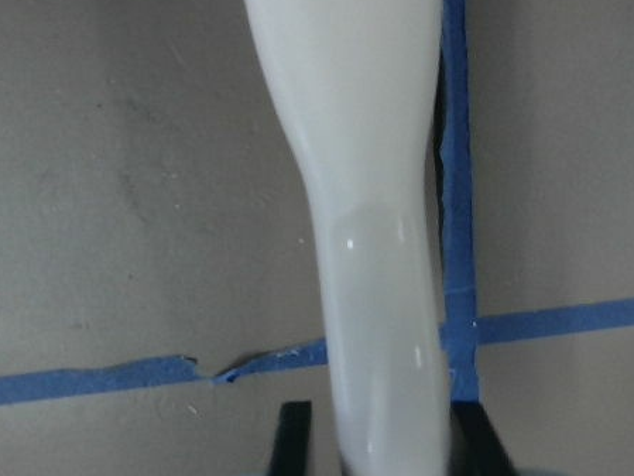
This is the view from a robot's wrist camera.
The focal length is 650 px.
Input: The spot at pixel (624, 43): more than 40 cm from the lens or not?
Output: No
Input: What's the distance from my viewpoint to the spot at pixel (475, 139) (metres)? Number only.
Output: 0.182
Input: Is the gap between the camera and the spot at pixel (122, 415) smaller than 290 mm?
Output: Yes
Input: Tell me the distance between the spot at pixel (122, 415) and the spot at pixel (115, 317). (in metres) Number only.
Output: 0.035
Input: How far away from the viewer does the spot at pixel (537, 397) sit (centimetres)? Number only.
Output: 21.6
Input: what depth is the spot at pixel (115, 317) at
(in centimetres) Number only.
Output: 19.9
